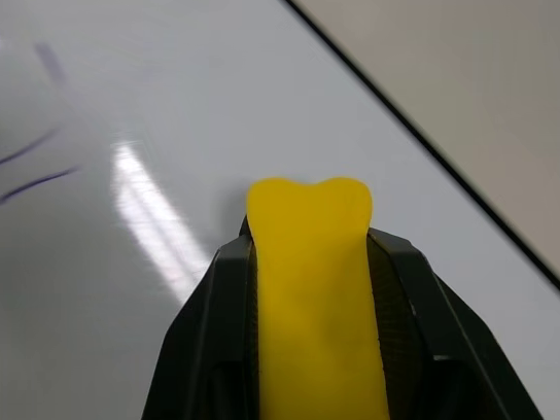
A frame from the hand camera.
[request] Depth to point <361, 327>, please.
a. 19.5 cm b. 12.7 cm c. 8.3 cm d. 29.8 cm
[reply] c. 8.3 cm
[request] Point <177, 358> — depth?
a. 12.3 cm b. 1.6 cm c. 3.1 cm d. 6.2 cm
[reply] d. 6.2 cm
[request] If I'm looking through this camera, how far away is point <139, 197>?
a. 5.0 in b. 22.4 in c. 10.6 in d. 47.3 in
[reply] a. 5.0 in
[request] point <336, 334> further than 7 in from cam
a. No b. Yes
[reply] a. No
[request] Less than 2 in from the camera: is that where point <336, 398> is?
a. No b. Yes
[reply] a. No
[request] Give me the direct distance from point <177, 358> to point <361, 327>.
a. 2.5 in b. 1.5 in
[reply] b. 1.5 in
